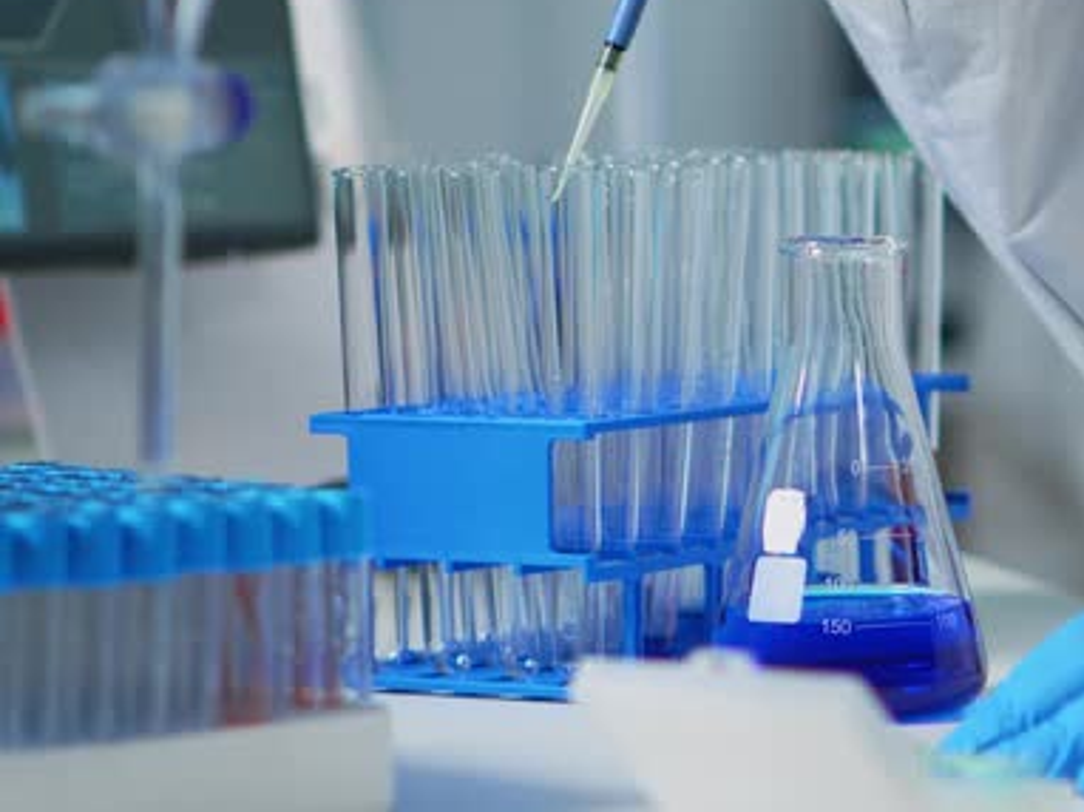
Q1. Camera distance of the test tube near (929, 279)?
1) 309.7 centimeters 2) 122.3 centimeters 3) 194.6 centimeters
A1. 2

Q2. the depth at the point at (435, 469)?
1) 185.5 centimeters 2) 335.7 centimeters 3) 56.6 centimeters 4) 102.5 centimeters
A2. 4

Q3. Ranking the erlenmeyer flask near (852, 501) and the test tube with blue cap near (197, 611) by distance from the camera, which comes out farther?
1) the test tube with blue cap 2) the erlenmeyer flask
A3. 2

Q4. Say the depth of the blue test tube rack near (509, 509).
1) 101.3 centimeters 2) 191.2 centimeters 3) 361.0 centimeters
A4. 1

